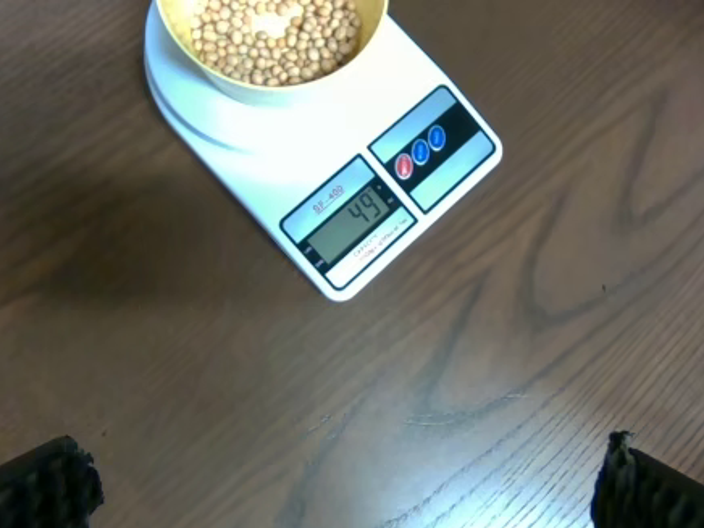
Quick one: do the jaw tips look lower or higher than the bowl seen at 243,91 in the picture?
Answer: lower
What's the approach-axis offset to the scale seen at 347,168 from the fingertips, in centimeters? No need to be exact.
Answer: 25 centimeters
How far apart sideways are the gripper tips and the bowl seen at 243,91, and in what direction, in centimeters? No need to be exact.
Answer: left by 5 centimeters
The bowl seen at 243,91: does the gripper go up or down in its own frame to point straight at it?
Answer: up
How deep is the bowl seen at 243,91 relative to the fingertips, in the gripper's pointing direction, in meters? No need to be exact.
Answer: 0.22 meters
